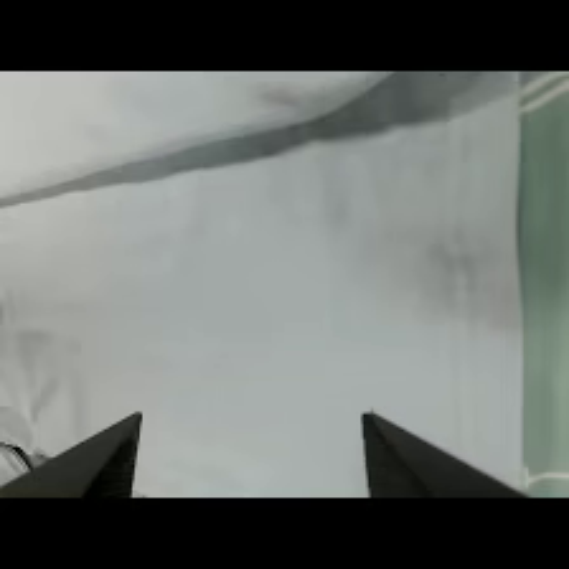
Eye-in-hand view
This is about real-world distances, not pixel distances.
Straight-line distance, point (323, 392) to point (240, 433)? 7 centimetres.
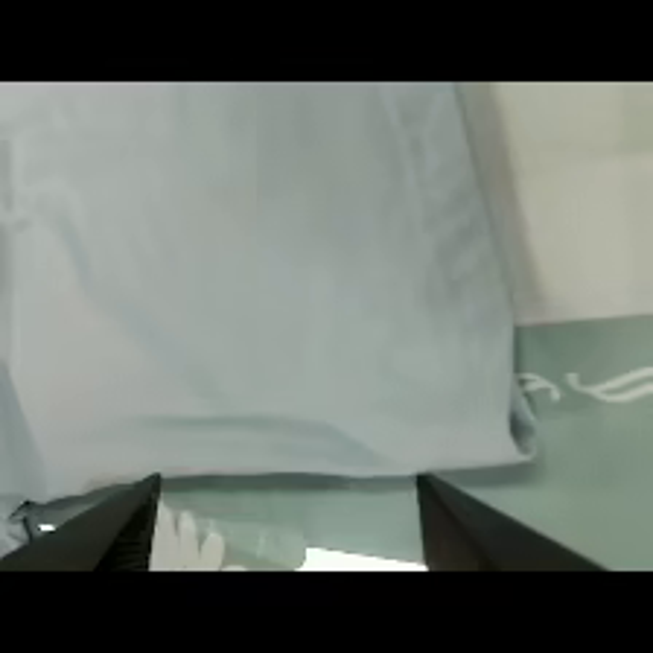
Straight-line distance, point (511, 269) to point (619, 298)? 3 centimetres.
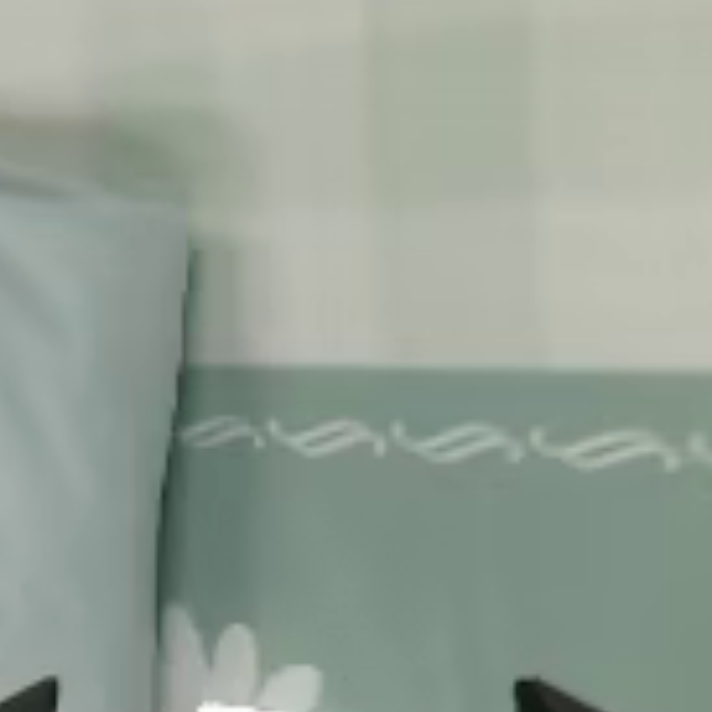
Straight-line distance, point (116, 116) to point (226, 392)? 8 centimetres.
